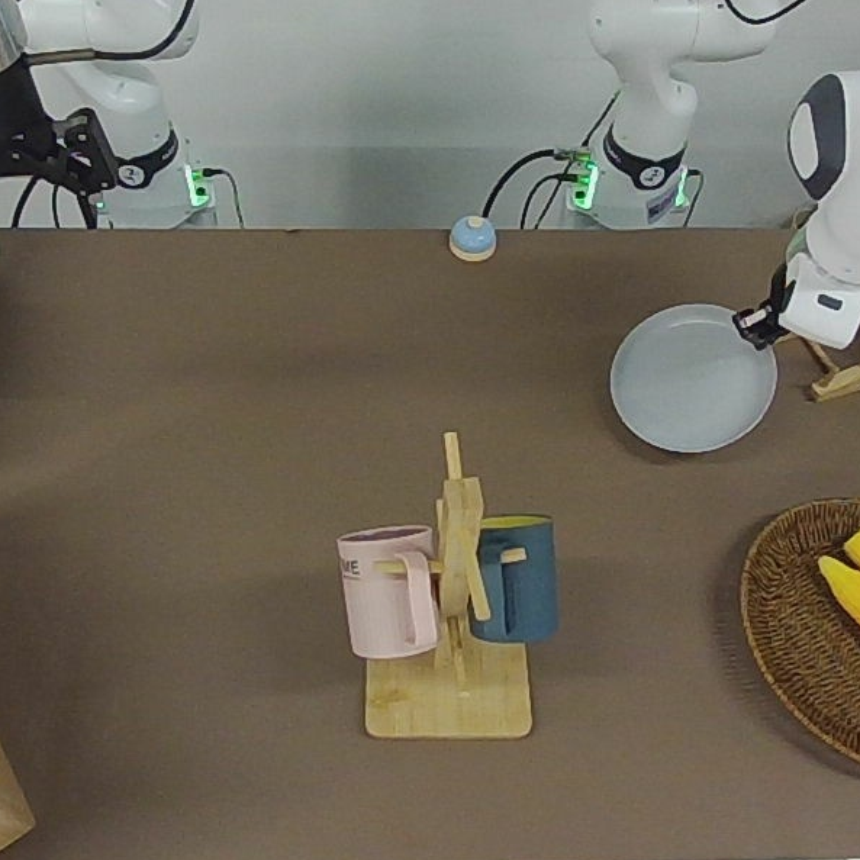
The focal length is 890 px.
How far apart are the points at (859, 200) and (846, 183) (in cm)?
2.7
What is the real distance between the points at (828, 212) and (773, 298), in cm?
14.0
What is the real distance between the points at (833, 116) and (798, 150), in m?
0.049
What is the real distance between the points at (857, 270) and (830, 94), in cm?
15.4
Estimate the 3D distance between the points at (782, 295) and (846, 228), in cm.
13.7
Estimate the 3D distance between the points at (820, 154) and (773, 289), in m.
0.171
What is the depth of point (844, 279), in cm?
80.1
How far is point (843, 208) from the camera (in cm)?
75.4
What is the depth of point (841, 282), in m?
0.806
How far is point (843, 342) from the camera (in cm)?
81.6
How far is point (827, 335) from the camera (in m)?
0.816
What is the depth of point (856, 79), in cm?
76.6
